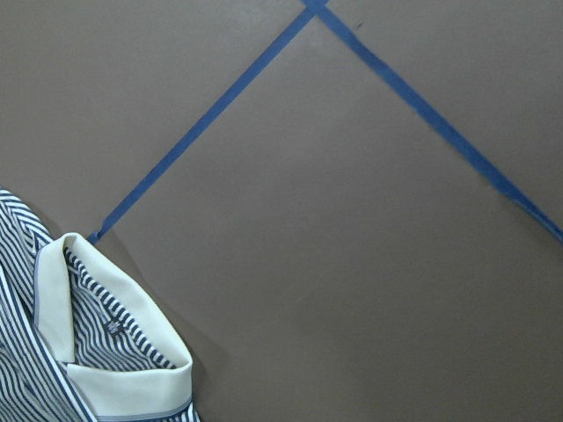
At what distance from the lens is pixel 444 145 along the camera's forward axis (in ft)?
0.923

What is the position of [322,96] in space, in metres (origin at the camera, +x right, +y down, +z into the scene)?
(0.030, -0.086, 0.309)

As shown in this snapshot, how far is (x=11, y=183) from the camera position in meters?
0.398

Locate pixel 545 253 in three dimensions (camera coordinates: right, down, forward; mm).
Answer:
(168, 28, 260)

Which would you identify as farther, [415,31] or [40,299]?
[40,299]

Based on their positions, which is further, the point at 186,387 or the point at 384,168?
the point at 186,387

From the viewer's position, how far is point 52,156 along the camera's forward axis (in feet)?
1.260

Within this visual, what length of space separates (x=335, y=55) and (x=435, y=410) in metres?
0.262

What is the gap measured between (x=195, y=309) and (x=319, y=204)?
0.133m

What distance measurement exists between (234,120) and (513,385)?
0.273 metres

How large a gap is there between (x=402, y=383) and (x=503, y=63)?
0.228m

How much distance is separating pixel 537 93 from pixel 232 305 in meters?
0.262

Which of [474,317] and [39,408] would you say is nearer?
[474,317]

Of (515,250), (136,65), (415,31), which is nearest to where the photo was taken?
(515,250)

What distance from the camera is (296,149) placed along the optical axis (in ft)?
1.027

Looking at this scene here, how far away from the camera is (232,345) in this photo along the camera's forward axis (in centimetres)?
31.9

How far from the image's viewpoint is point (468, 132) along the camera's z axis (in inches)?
10.91

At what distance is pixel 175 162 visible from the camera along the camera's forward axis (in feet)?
1.128

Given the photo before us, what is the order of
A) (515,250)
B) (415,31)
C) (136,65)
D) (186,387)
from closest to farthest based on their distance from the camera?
(515,250), (415,31), (186,387), (136,65)

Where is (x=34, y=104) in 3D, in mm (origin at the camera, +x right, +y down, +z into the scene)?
(-241, -103, 395)

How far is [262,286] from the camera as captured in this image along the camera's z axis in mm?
315

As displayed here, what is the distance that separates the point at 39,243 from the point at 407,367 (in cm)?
32.1

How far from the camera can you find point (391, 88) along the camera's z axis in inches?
11.58
